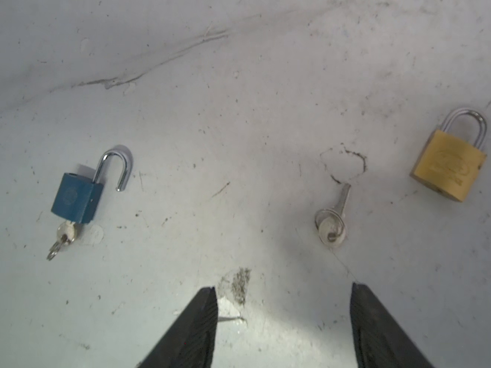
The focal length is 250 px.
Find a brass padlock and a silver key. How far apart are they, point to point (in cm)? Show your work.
Brass padlock: pixel (450, 162), depth ≈ 11.8 cm
Silver key: pixel (331, 227), depth ≈ 13.3 cm
Offset across the image ≈ 6.3 cm
Depth offset = 13.3 − 11.8 = 1.5 cm
Distance = √(offset across the image² + depth offset²) = √(6.3² + 1.5²) = 6.5 cm
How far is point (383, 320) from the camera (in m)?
0.07
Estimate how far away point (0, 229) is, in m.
0.18
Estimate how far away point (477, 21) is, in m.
0.13
